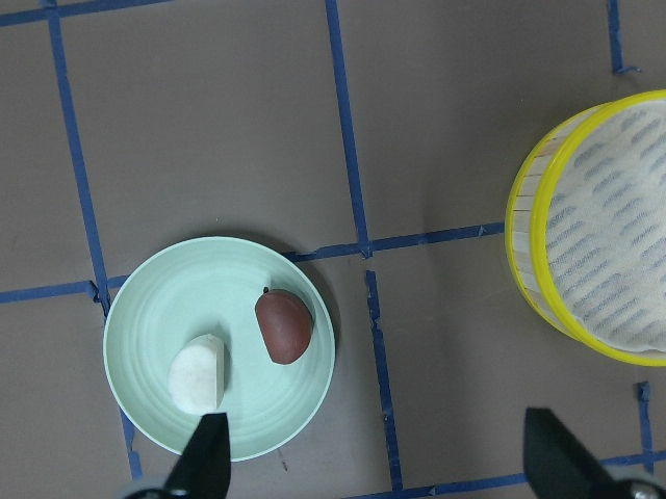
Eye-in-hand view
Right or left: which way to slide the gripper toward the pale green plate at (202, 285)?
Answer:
left
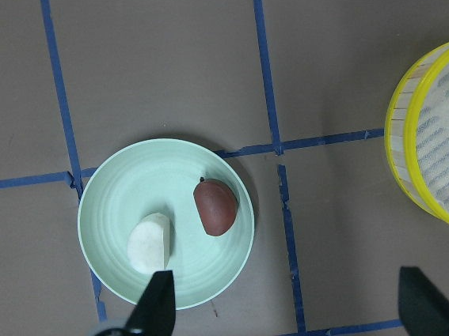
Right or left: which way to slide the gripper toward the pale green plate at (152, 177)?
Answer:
left
